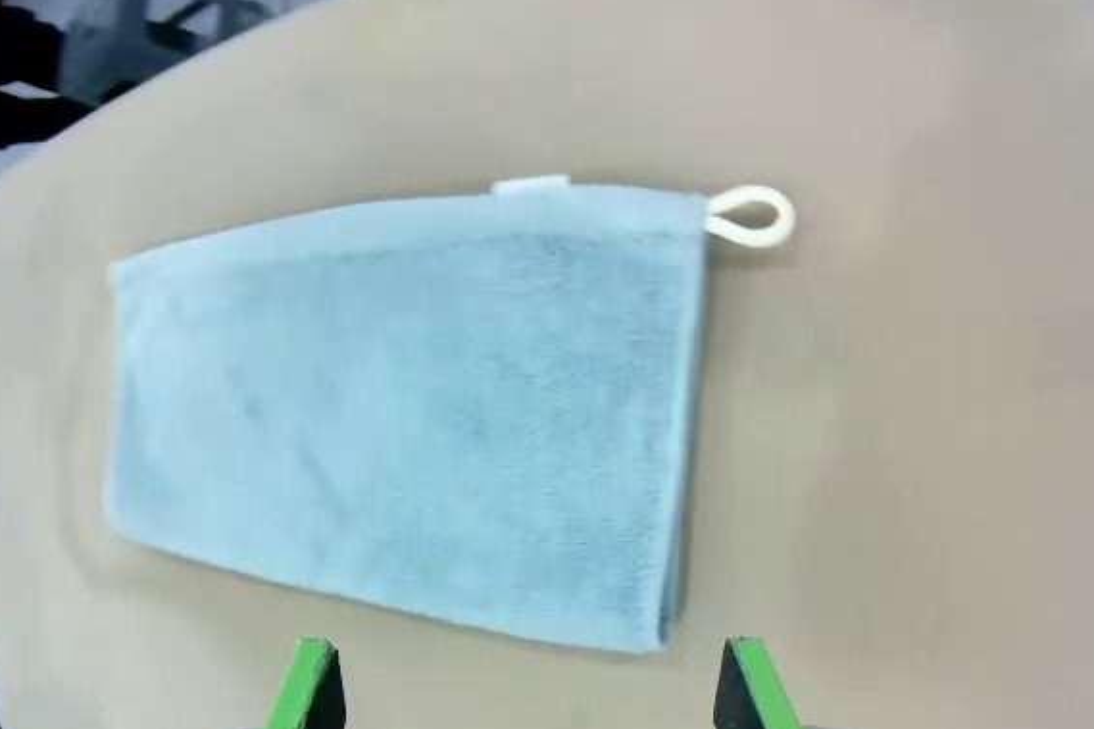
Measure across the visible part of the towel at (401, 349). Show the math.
True span ≈ 18.4 cm
Opposite edges: (377, 602), (416, 200)
Apparent span = √((416 - 377)² + (602 - 200)²) = 404 px
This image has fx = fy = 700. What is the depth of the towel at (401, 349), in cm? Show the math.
Depth = focal length × true span / apparent span = 700 × 18.4 / 404 = 31.9 cm
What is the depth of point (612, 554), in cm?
26.5
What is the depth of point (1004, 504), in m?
0.20
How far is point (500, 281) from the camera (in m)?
0.27
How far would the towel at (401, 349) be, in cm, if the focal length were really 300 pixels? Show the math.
Depth = focal length × true span / apparent span = 300 × 18.4 / 404 = 13.7 cm
